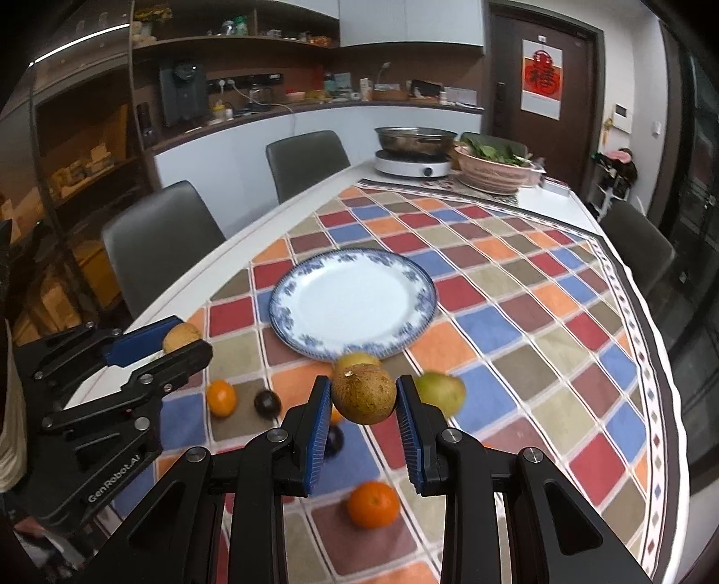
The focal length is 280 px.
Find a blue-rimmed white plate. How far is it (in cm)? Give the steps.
Position in the image: (343, 301)
Edges: (269, 309), (436, 298)
Apparent size = sqrt((436 - 269)**2 + (309 - 298)**2) = 167 px
Actual size ~ 21.4 cm
Depth = focal length * actual size / apparent size = 280 * 21.4 / 167 = 35.9 cm
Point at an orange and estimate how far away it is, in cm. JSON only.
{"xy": [373, 506], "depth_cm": 16.0}
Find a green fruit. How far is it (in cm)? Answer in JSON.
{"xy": [440, 390], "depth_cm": 21.7}
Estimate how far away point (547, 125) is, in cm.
147.9
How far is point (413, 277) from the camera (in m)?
0.384
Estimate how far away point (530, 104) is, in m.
1.431
